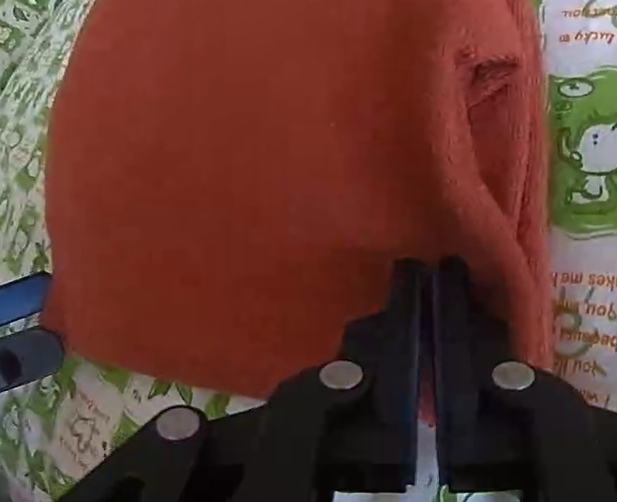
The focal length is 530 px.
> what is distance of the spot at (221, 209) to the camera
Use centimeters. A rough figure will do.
The spot at (221, 209) sits about 15 centimeters away.
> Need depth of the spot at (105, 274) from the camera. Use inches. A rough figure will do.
7 inches.
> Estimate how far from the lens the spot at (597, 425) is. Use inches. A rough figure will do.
Somewhere near 3 inches.
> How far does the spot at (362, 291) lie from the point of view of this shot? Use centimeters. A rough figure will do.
About 13 centimeters.
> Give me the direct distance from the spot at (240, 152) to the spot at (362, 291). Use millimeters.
It comes to 56 millimeters.
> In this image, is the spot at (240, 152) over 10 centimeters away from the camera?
yes
